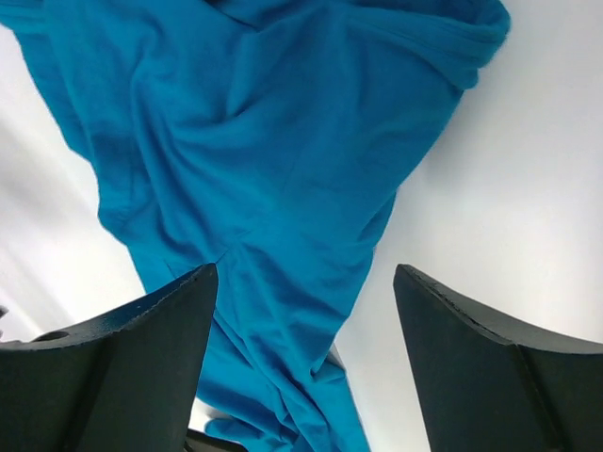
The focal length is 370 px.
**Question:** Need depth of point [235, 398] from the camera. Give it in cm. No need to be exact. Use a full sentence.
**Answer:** The distance from the camera to point [235, 398] comes out to 42 cm.

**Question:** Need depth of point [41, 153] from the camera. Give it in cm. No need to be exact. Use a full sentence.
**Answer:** The distance from the camera to point [41, 153] comes out to 30 cm.

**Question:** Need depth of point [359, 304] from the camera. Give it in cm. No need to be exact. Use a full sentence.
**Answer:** The distance from the camera to point [359, 304] comes out to 26 cm.

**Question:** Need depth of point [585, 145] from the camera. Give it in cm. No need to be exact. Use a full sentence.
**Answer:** The distance from the camera to point [585, 145] comes out to 16 cm.

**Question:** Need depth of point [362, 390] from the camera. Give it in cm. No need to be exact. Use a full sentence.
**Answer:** The distance from the camera to point [362, 390] comes out to 33 cm.

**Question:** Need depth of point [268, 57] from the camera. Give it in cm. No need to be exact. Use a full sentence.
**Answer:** The distance from the camera to point [268, 57] comes out to 15 cm.

